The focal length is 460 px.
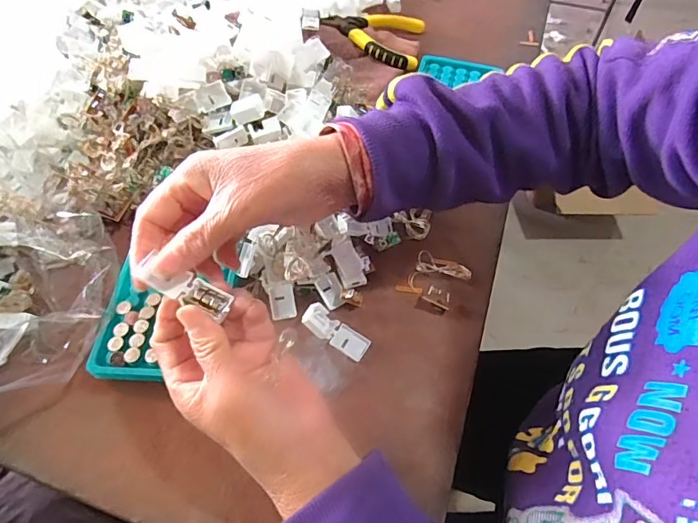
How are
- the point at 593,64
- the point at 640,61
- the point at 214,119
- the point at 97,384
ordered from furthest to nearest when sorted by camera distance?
the point at 214,119 → the point at 97,384 → the point at 593,64 → the point at 640,61

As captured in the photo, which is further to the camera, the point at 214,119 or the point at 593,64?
the point at 214,119

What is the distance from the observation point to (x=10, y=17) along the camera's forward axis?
0.582 meters

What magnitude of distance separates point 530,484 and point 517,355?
11.07 inches

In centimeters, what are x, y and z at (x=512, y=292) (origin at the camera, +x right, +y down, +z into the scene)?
(42.8, 8.0, 121.0)

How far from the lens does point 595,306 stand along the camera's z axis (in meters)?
1.183

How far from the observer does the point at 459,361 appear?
35.1 cm

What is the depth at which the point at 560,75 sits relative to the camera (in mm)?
304

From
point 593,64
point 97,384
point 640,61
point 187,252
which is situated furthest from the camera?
point 97,384

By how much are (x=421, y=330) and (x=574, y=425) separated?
128 millimetres

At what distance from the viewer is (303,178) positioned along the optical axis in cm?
25.6

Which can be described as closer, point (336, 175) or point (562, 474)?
point (336, 175)

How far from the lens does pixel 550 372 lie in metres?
0.573

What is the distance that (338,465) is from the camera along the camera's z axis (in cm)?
26.3

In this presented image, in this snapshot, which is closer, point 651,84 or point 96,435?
point 651,84

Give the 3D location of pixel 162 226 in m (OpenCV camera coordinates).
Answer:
(-0.109, -0.020, 0.270)

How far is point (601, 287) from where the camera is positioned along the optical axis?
1204mm

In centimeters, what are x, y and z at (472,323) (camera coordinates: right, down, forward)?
(9.9, 5.0, 37.2)

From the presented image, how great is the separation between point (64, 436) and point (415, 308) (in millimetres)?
279

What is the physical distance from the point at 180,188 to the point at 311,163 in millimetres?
75

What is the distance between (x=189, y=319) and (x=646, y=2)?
2.390 m

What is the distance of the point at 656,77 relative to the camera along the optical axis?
0.874 ft

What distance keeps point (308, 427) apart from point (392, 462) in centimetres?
8.5
